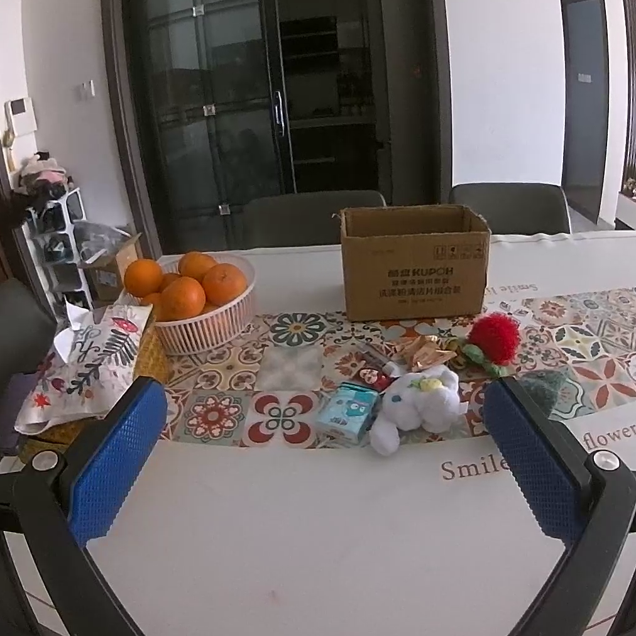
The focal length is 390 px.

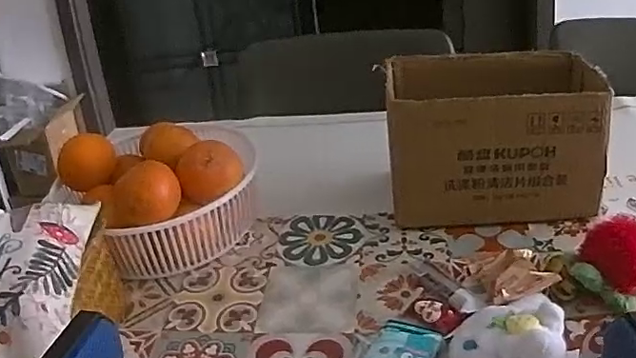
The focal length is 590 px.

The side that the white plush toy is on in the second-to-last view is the right.
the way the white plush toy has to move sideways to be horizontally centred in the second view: left.
